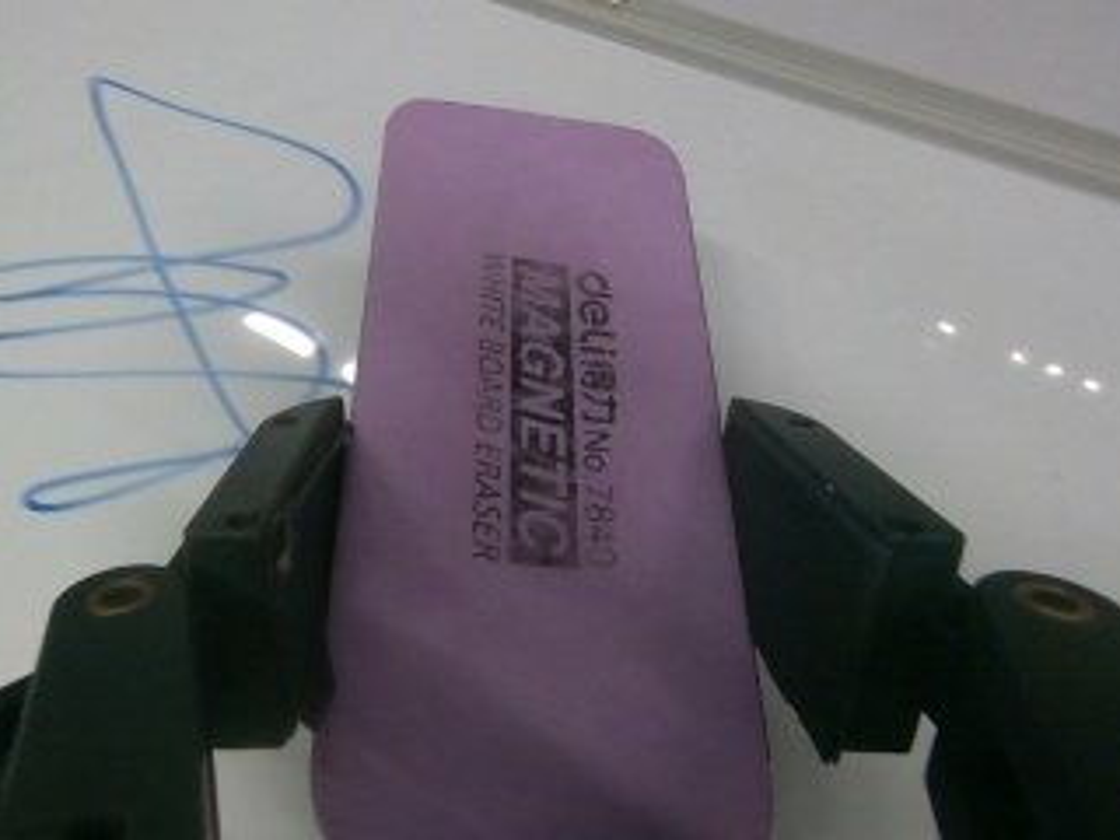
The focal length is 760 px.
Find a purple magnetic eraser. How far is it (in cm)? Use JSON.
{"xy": [547, 712], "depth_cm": 8.3}
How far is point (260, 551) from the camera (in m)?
0.07
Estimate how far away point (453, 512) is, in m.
0.09
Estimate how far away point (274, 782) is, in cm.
10.2
